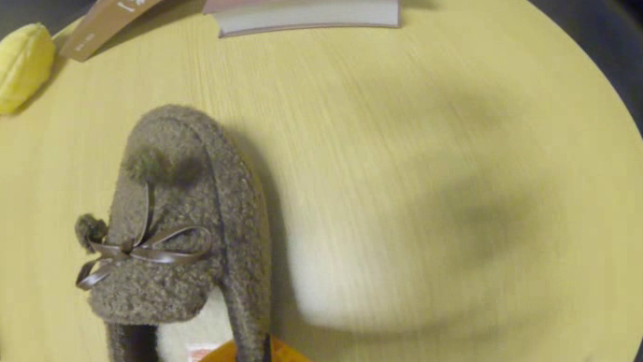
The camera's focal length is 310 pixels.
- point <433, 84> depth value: 0.230 m
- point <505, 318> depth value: 0.160 m
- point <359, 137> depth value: 0.216 m
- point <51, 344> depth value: 0.162 m
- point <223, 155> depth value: 0.158 m
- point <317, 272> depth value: 0.181 m
